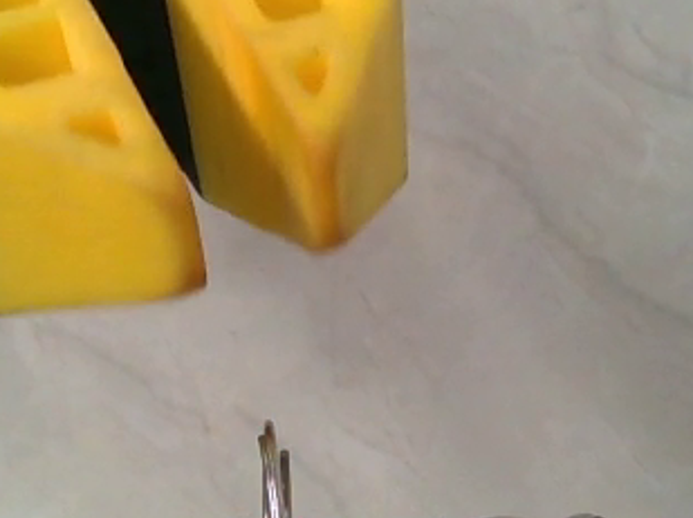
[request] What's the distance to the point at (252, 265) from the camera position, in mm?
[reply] 485 mm.
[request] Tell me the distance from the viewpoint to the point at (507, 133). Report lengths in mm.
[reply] 518 mm.
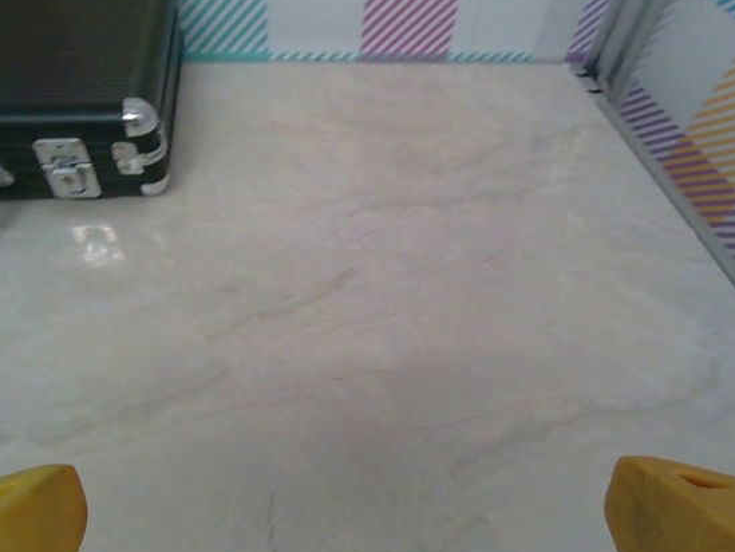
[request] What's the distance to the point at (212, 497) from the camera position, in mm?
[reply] 220 mm.
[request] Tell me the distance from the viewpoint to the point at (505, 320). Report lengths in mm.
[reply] 302 mm.
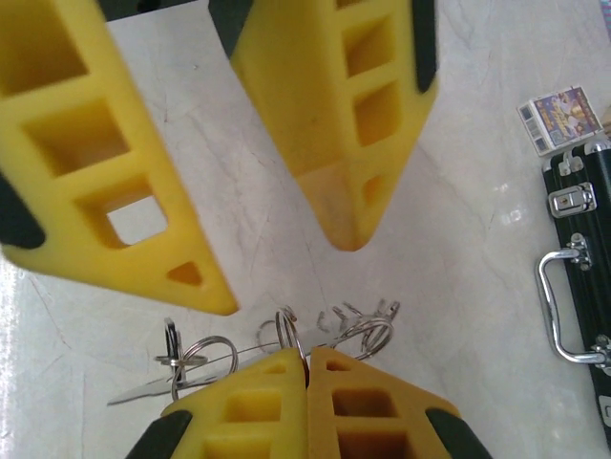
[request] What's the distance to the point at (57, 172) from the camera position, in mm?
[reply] 52 mm.
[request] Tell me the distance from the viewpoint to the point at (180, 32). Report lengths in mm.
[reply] 305 mm.
